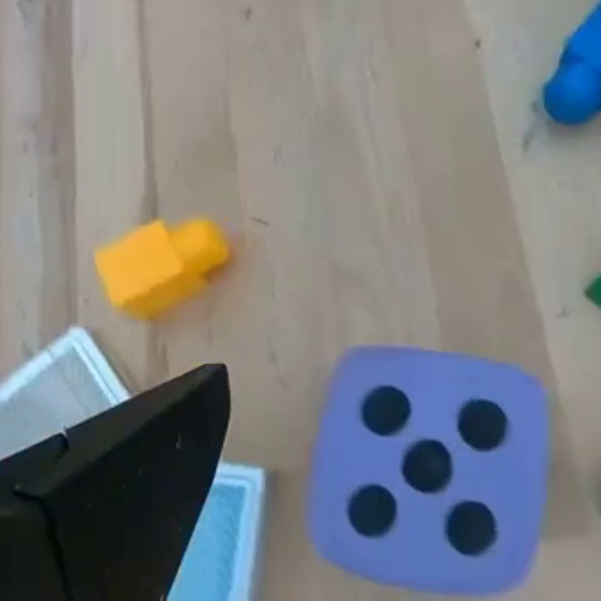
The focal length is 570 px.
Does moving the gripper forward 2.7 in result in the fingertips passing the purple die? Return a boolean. true
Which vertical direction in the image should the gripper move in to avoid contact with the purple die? up
